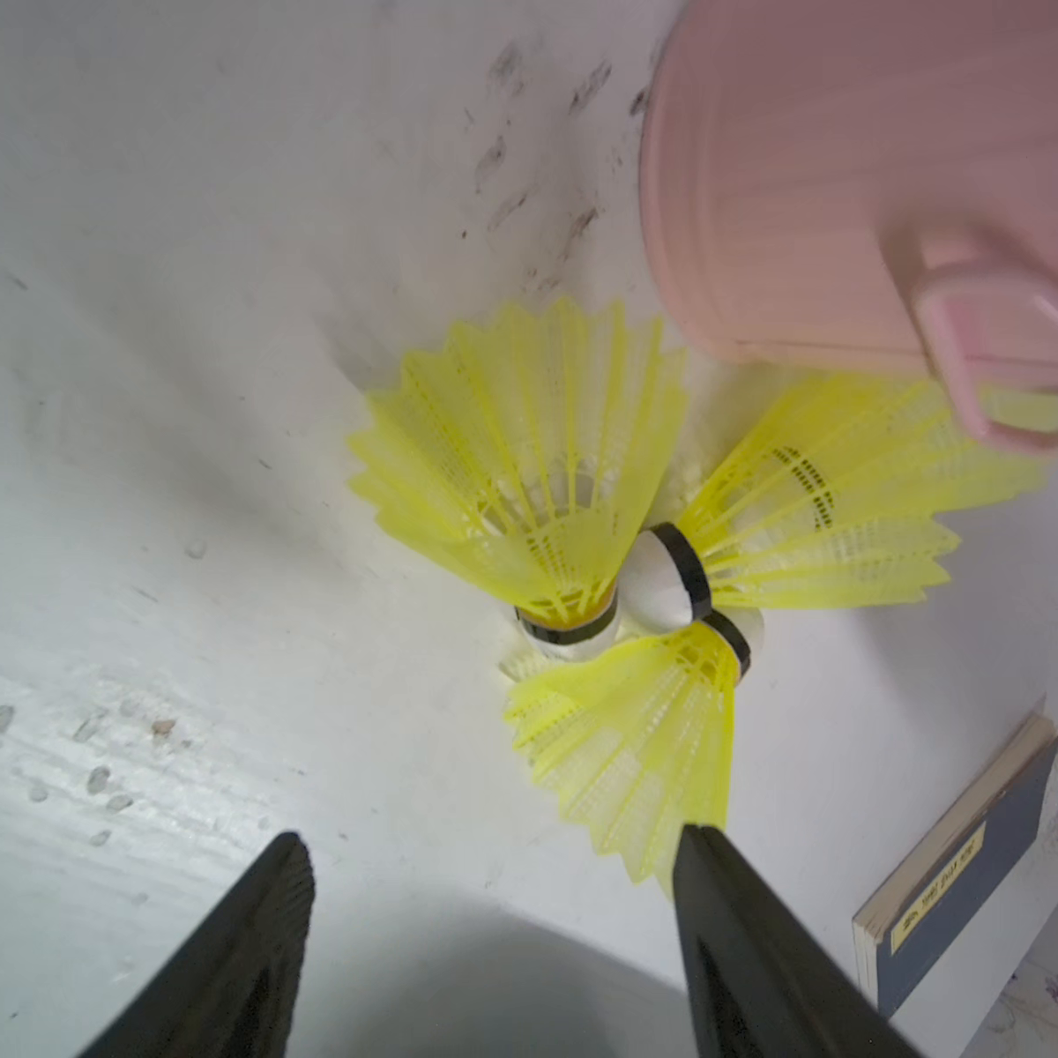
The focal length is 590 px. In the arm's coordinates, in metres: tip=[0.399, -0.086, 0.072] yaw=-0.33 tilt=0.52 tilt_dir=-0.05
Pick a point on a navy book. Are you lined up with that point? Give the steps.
Navy book: pixel (965, 871)
Spot straight below the gripper: (383, 665)
Error right in the image ~ 0.359 m
Error up in the image ~ -0.242 m
Image right, in the arm's axes = (cos(yaw), sin(yaw)) = (cos(-0.33), sin(-0.33)) = (0.946, -0.324)
Image up, in the arm's axes = (-sin(yaw), cos(yaw)) = (0.324, 0.946)
Move = error right * image right + error up * image up = 0.359 * (0.946, -0.324) + (-0.242) * (0.324, 0.946) = (0.261, -0.345) m
New position = tip + move = (0.399, -0.086) + (0.261, -0.345) = (0.660, -0.431) m
Length of the move = sqrt(0.261**2 + (-0.345)**2) = 0.433 m
Lined up (within 0.02 m)? 0.433 >= 0.02, so no
